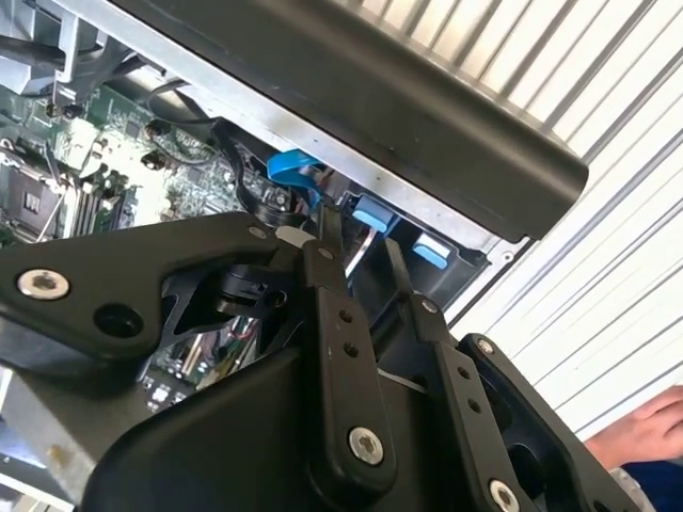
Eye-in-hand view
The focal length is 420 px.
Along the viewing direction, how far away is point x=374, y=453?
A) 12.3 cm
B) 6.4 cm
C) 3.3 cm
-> B
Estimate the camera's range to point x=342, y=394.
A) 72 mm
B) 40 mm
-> A
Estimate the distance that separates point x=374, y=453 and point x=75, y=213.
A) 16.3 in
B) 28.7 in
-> A
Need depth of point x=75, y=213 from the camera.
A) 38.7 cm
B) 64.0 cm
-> A
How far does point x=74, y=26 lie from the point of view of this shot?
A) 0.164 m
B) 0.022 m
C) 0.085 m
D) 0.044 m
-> A
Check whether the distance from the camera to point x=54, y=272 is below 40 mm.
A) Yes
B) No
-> B
